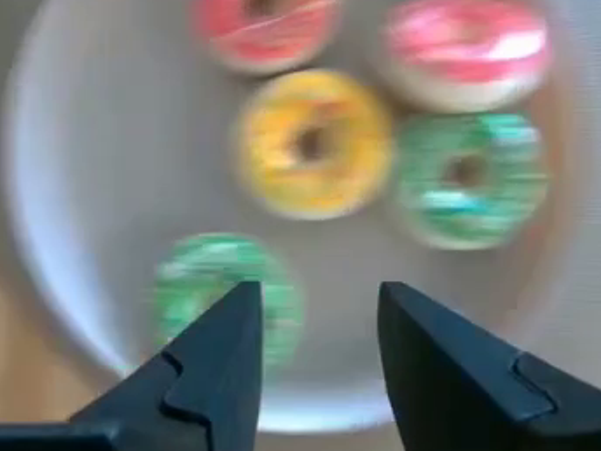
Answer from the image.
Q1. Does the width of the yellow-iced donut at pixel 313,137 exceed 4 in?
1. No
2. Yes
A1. 1. No

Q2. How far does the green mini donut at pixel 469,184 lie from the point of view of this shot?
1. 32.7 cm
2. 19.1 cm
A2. 2. 19.1 cm

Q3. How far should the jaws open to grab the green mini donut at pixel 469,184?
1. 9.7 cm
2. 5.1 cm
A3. 2. 5.1 cm

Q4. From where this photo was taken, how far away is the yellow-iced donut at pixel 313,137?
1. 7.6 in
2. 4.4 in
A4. 1. 7.6 in

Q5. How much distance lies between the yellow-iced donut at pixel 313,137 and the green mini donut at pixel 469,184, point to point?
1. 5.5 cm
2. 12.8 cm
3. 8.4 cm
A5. 1. 5.5 cm

